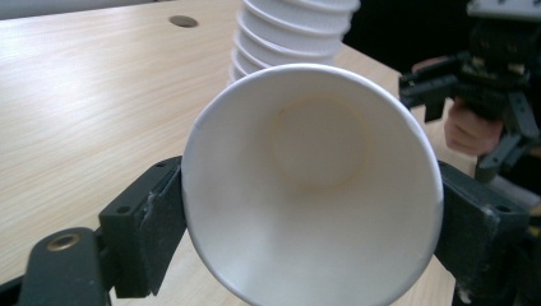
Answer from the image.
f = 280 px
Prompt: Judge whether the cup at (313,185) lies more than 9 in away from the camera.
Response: No

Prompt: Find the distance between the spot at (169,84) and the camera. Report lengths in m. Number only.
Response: 0.347

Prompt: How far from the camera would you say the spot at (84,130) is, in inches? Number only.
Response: 10.5

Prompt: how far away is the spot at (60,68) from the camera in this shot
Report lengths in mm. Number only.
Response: 321

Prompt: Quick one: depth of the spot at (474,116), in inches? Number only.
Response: 10.6

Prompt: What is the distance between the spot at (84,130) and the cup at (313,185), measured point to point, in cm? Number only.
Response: 24.7

